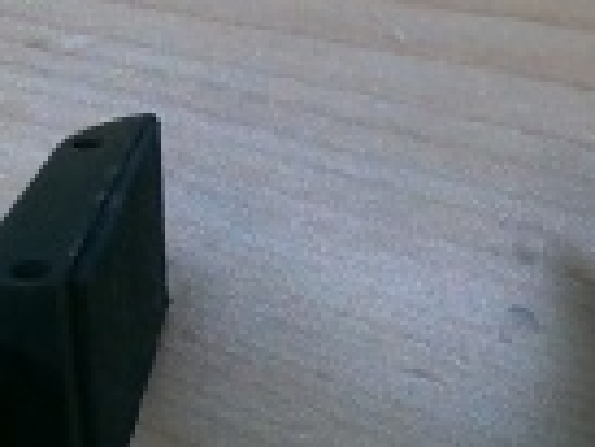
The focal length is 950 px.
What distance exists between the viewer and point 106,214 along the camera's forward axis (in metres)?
0.079

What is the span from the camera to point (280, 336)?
11.1 cm

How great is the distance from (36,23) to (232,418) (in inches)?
2.42

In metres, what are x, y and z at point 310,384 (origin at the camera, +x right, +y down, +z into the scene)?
(0.002, 0.018, 0.109)

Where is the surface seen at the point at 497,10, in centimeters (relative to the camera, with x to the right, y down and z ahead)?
(2.8, -3.0, 13.0)

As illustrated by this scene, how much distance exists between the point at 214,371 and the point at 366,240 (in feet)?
0.079

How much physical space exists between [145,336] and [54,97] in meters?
0.048

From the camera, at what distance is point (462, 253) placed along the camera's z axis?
0.115m

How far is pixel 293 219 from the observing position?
117 mm

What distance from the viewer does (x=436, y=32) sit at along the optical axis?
0.129 meters

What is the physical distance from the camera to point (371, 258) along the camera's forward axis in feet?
0.378

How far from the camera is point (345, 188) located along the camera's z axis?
119 mm

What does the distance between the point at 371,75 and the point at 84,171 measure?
0.052m

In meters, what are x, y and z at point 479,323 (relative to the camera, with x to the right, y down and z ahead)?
(0.021, 0.012, 0.112)

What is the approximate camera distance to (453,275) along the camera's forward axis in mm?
114

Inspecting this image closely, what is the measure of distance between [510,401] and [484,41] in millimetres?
49

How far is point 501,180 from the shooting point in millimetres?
119
